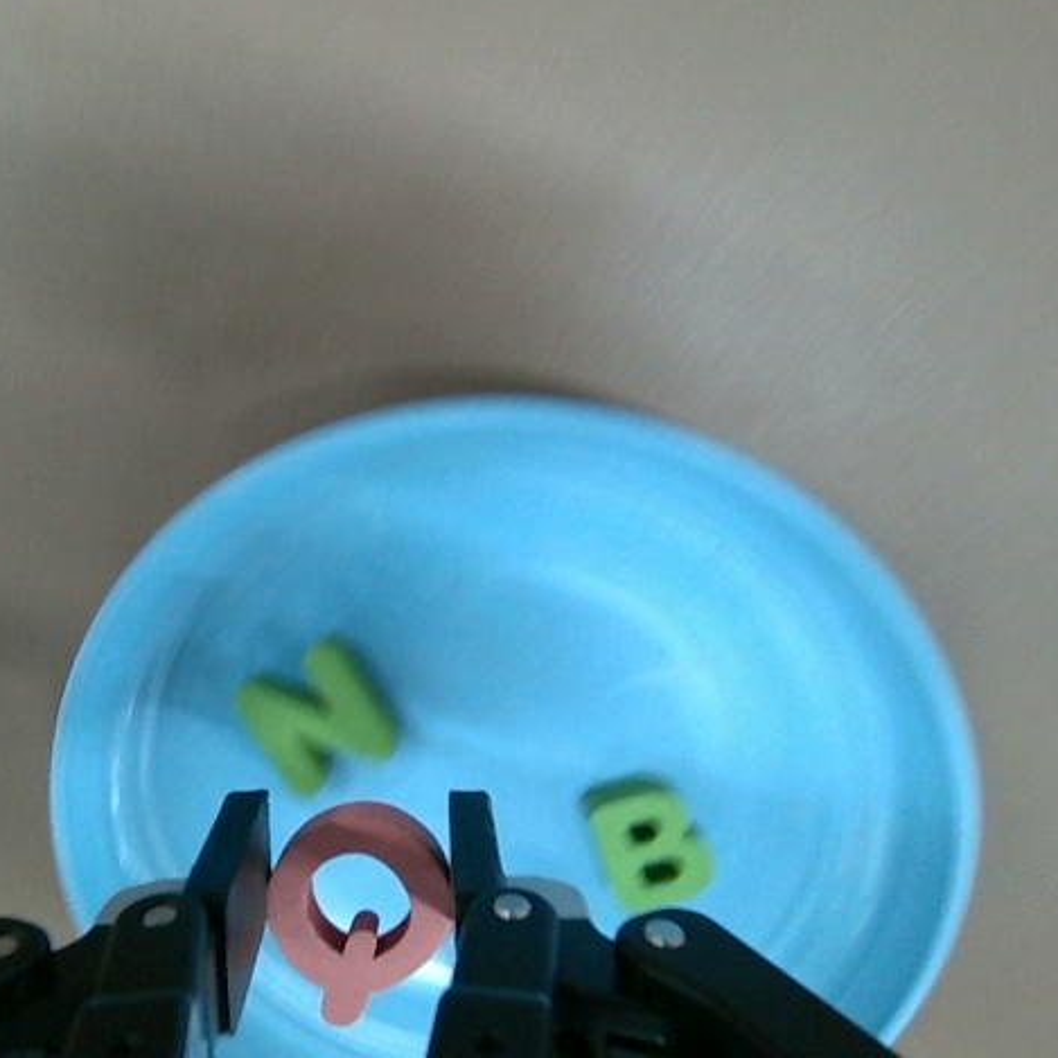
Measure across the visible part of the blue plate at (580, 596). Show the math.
True span ≈ 17.9 cm
Edge pixels: (92, 629), (974, 755)
Span in pixels = √((974 - 92)² + (755 - 629)²) = 891 px
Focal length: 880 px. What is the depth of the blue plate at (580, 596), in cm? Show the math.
Distance = focal length · true span / span in pixels = 880 · 17.9 / 891 = 17.7 cm
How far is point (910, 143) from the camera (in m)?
0.167
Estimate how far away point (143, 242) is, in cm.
18.4
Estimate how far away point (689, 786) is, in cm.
19.9
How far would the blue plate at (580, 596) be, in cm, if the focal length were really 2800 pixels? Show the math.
Distance = focal length · true span / span in pixels = 2800 · 17.9 / 891 = 56.3 cm
